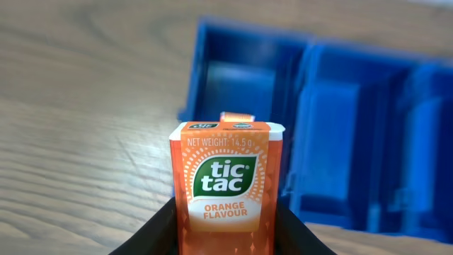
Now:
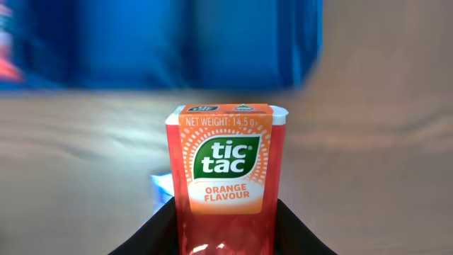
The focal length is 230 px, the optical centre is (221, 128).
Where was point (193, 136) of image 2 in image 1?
moved
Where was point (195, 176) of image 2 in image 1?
moved
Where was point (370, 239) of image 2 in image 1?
out of view
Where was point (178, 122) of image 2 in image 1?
moved
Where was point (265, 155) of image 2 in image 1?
moved
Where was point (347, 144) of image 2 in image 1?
out of view
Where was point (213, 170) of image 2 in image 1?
moved
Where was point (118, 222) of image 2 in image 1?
out of view
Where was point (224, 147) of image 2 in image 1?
moved
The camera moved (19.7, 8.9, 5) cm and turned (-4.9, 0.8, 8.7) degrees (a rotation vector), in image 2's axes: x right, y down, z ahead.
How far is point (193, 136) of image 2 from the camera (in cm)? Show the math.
Same point in image 1: it moved, so can't triangulate
Estimated depth ≈ 7.0 cm
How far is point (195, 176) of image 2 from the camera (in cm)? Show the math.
Same point in image 1: it moved, so can't triangulate
Estimated depth ≈ 7.3 cm
